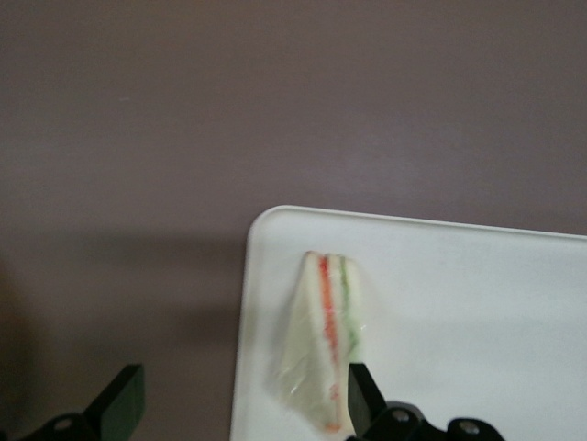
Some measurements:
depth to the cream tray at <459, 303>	34.7 cm.
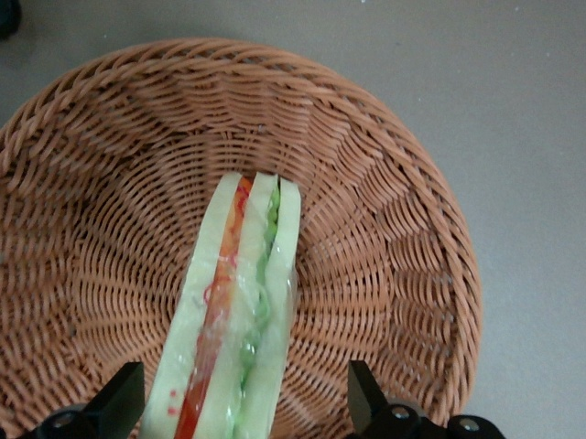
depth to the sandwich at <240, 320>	17.0 cm.
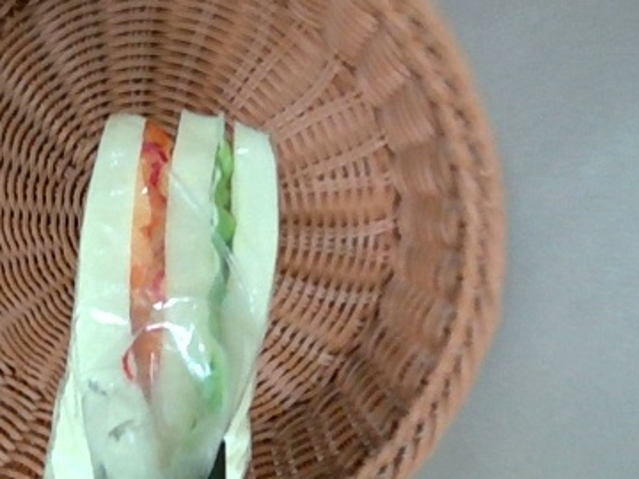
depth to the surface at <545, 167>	29.7 cm.
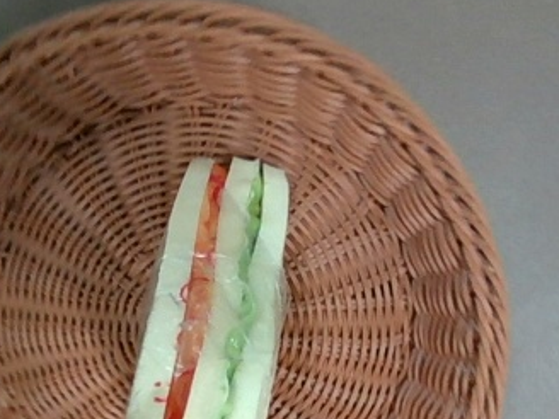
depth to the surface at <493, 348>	28.2 cm.
